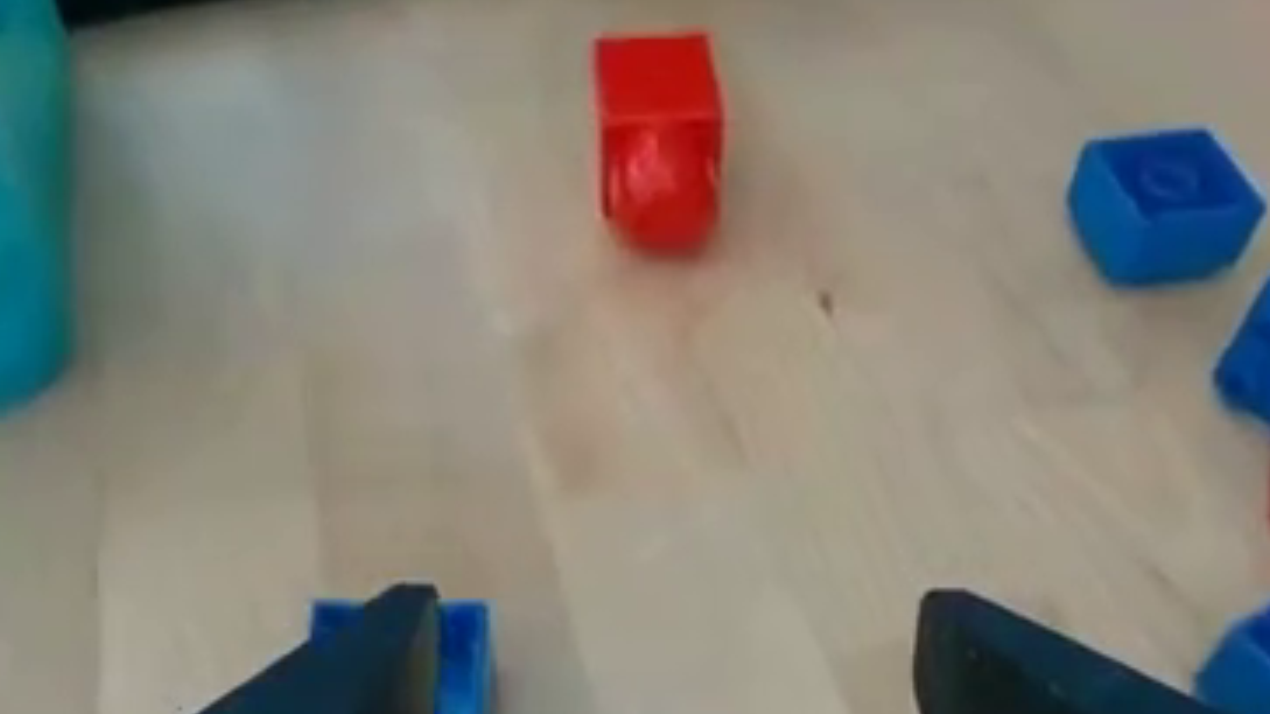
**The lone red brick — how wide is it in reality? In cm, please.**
3.0 cm

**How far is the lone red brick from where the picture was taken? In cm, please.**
27.9 cm

